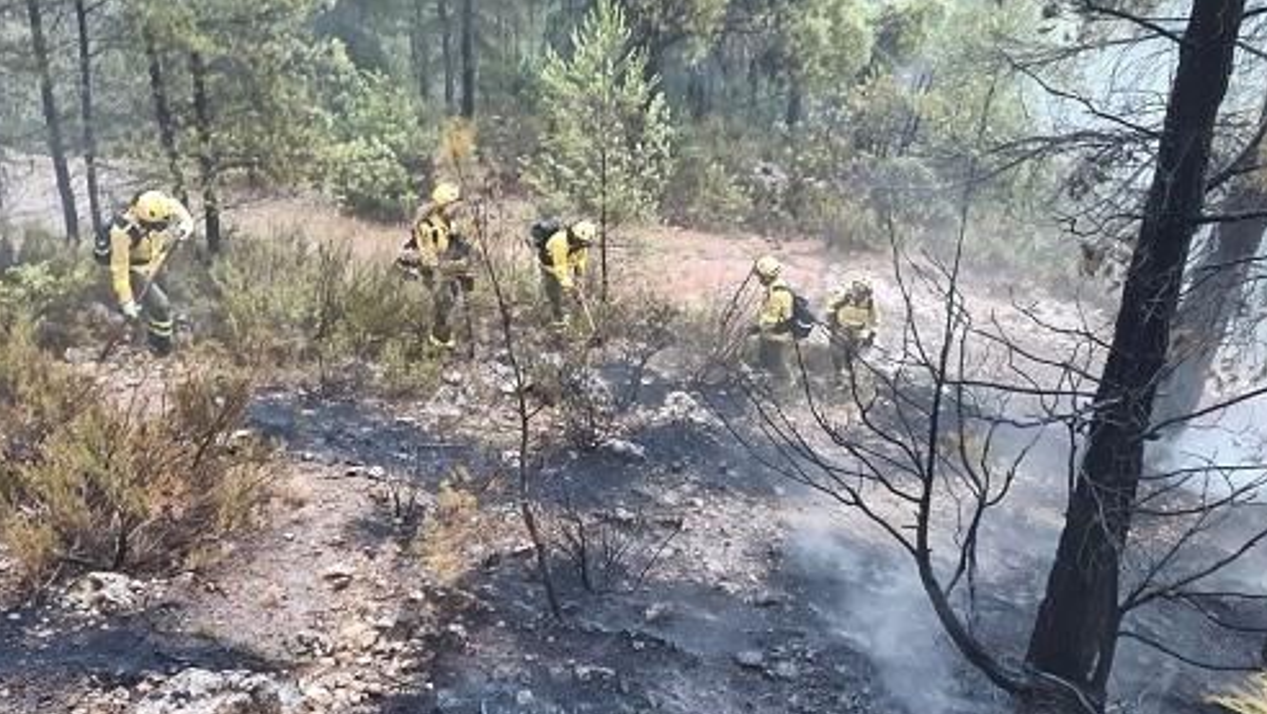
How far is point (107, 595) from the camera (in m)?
5.50
